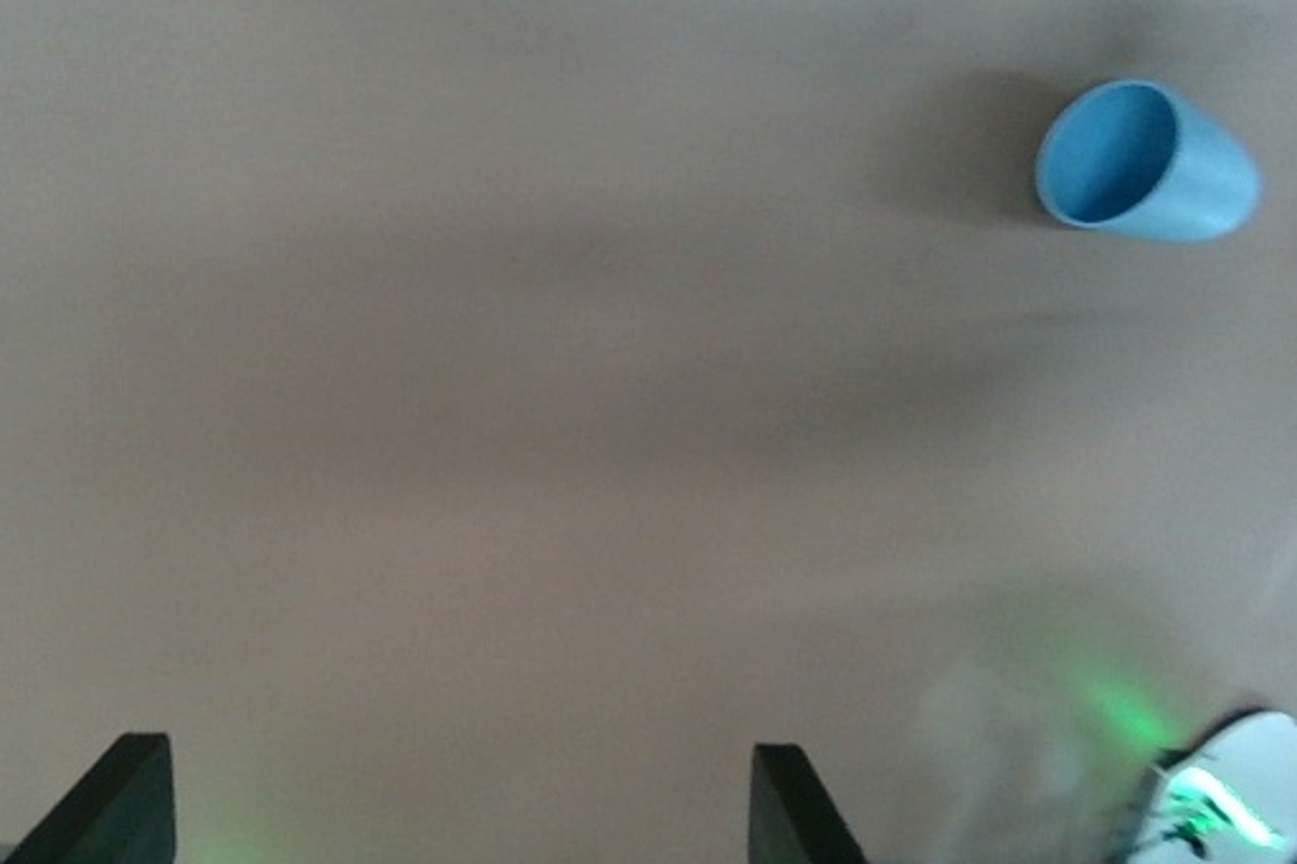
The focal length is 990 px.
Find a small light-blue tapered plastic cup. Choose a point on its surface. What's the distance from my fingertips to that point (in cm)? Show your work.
Where the fingertips would meet: at (463, 797), depth ≈ 16.4 cm
Small light-blue tapered plastic cup: at (1133, 163), depth ≈ 54.2 cm
Ahead = object depth - fingertip depth = 54.2 - 16.4 = 37.8 cm
Right of the fingertips ≈ 34.9 cm
Down from the fingertips ≈ -20.9 cm
Total distance = sqrt(ahead^2 + right^2 + down^2) = sqrt(37.8^2 + 34.9^2 + (-20.9)^2) = 55.5 cm
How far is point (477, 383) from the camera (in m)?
0.519
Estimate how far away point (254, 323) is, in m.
0.468
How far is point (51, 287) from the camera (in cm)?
43.3
